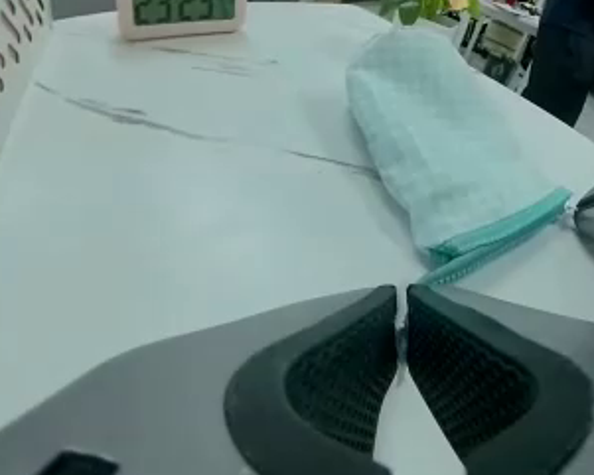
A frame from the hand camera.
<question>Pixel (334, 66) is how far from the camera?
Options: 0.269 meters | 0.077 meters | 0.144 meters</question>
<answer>0.269 meters</answer>
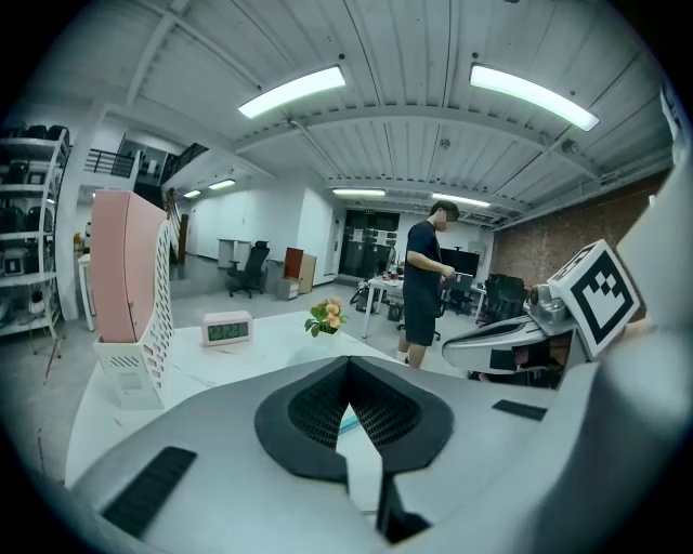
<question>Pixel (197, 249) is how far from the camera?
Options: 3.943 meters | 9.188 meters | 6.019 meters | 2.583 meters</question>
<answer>3.943 meters</answer>
